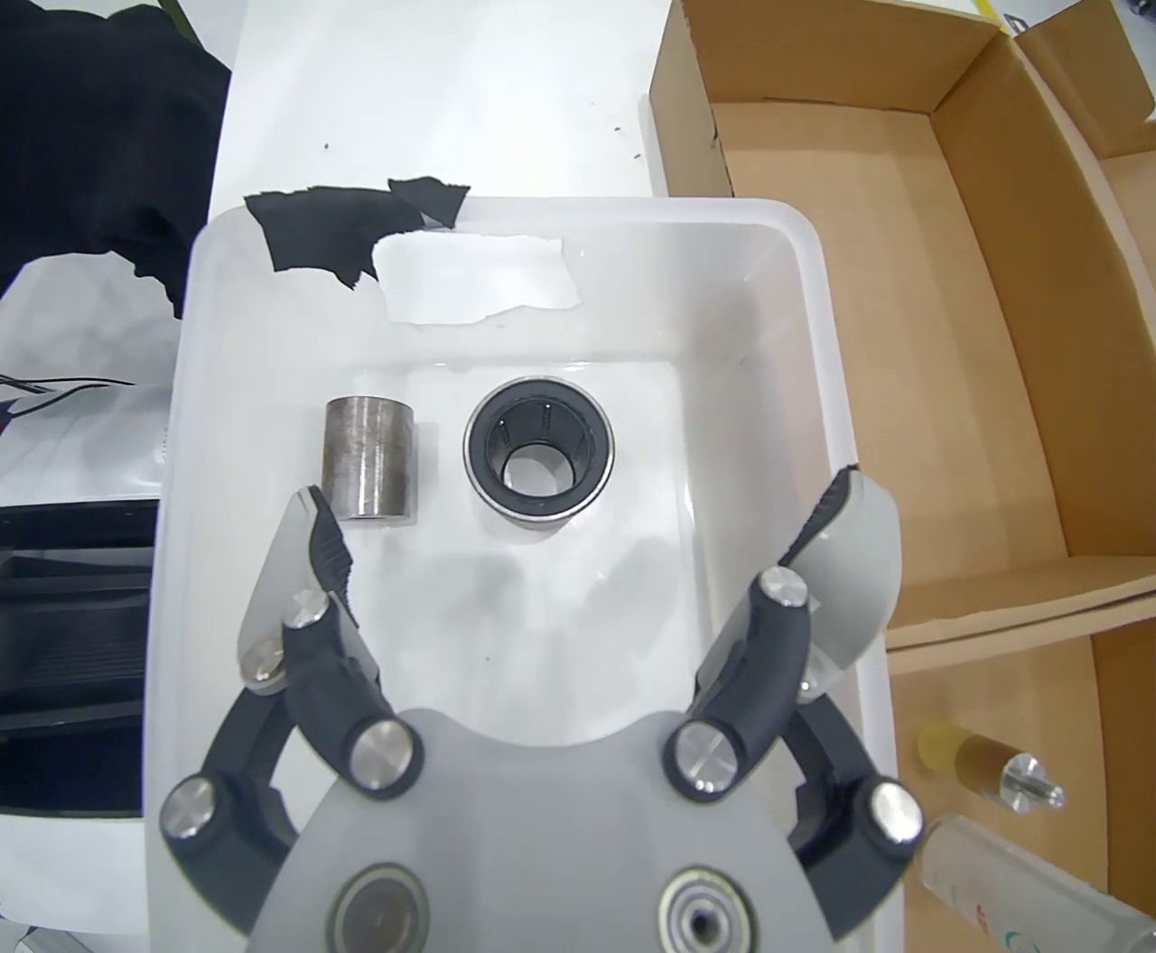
Question: From the camera, how far is the steel sleeve? In cm, please. Use a full sentence.
Answer: The distance between the camera and the steel sleeve comes out to 17.8 centimetres.

Question: Give the true size of the steel sleeve along its longest axis. In cm, please. Use a full sentence.
Answer: The true length of the steel sleeve, not its pixel size, is 5.2 centimetres.

Question: How far is the black bearing from me, looking through this camera? In cm, please. Use a full sentence.
Answer: The black bearing appears at a camera distance of 21.5 centimetres.

Question: In three-dimensional space, how far apart are the steel sleeve seen at x=369, y=459 and the black bearing seen at x=537, y=464? In cm, please. Use a full sentence.
Answer: distance from the steel sleeve to the black bearing is roughly 7.7 centimetres

